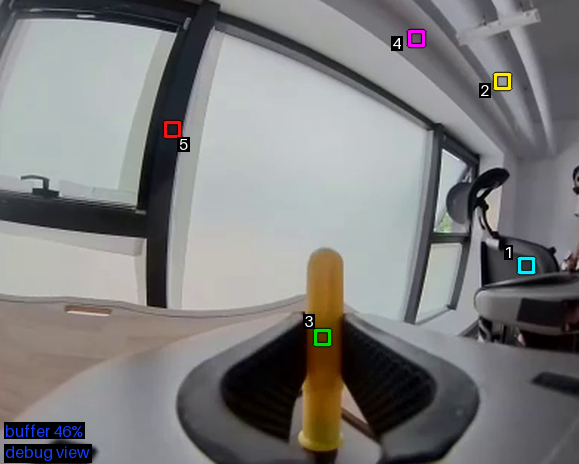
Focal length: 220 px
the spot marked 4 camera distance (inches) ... 31.2
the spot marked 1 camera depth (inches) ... 16.6
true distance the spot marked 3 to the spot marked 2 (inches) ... 73.6
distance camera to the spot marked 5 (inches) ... 27.8
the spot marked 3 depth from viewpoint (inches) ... 3.4
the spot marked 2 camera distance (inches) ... 34.1
